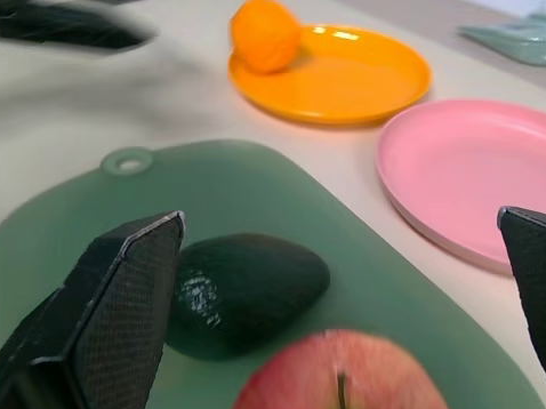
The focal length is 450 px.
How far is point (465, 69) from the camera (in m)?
0.474
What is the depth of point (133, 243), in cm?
7.3
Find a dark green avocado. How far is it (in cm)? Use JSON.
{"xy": [246, 286], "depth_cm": 19.5}
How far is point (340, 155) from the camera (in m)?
0.350
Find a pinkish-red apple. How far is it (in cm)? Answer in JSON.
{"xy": [342, 403], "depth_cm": 14.0}
